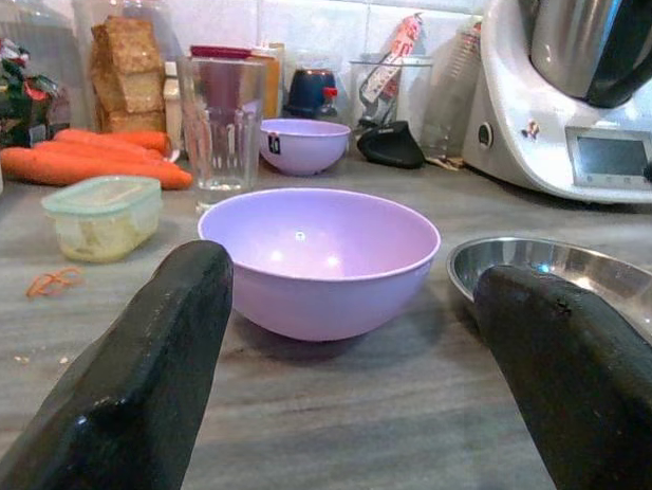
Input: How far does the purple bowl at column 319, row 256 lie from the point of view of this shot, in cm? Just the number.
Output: 30.8
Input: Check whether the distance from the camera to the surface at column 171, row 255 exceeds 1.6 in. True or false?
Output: true
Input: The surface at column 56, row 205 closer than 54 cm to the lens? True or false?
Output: true
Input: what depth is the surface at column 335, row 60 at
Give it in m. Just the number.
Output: 0.704
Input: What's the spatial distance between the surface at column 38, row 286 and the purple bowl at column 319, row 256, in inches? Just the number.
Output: 7.5
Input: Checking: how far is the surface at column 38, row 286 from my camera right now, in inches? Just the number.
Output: 11.3
